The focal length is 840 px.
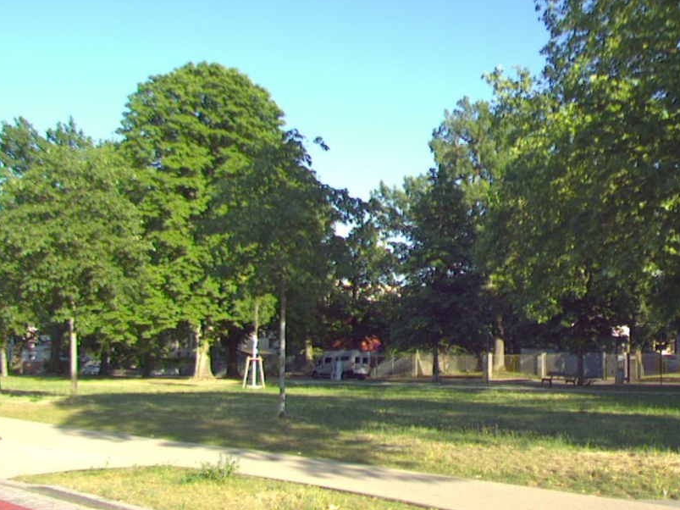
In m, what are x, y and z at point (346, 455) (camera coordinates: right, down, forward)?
(0.11, 2.86, 12.33)

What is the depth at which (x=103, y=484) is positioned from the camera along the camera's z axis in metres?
10.2

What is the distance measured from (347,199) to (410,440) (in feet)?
22.4

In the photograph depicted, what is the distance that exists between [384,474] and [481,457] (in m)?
1.55

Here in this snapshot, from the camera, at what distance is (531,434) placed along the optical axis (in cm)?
1391

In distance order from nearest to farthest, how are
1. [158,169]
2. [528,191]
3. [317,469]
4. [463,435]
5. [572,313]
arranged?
[317,469], [463,435], [528,191], [572,313], [158,169]

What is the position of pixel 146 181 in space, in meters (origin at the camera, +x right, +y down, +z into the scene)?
(-10.45, -3.81, 49.61)

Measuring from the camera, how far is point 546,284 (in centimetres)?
2891

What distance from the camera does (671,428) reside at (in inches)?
567

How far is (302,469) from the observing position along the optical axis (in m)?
10.8

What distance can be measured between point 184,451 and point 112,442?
2.65 m

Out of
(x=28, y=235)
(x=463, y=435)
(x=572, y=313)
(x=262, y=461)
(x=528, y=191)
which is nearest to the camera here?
(x=262, y=461)

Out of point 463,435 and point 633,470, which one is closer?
point 633,470

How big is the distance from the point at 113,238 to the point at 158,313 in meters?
24.9

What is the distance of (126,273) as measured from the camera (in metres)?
26.8

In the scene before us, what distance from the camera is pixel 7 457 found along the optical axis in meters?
14.6

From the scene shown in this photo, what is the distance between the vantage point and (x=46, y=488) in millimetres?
10197

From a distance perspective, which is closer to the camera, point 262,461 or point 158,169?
point 262,461

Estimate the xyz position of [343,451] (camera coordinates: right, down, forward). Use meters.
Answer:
(0.06, 2.85, 12.56)

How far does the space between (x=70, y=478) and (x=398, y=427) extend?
20.7 feet

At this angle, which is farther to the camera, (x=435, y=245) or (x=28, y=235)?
(x=435, y=245)

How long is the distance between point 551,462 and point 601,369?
2033 inches

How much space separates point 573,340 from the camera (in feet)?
123
